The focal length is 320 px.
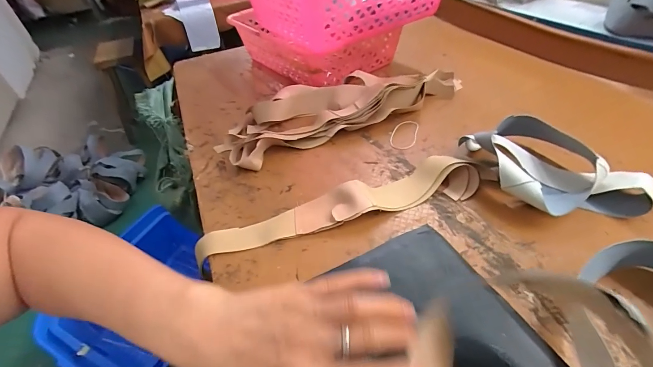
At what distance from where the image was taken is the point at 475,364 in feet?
0.97

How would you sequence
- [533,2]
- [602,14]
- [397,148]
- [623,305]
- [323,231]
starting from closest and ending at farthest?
[623,305] < [323,231] < [397,148] < [602,14] < [533,2]

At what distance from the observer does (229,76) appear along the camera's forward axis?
85.8 cm

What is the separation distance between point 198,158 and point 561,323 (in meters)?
0.60

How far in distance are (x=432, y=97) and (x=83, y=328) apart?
124.6 centimetres

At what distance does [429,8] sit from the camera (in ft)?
2.31

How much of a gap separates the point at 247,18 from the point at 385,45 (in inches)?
15.38

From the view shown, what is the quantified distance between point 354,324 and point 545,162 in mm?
453

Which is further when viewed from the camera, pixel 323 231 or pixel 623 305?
pixel 323 231

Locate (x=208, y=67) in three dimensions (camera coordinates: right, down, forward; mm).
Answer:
(-338, -332, 905)

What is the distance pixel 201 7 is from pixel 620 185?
139.7 cm

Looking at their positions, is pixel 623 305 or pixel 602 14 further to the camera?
pixel 602 14

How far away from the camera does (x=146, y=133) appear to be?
1.90m

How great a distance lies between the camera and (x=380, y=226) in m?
0.45

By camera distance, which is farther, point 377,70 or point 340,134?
point 377,70

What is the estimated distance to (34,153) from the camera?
1384 millimetres

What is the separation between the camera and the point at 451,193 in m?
0.48

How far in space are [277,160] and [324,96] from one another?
0.597 feet

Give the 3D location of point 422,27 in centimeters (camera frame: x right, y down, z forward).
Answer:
(22.7, -36.9, 74.8)

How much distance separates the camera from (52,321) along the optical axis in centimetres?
94.0

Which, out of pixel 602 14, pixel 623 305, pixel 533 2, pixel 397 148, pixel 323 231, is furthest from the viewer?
pixel 533 2

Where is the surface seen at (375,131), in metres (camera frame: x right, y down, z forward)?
(0.095, -0.102, 0.616)

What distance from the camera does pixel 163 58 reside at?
4.393 ft
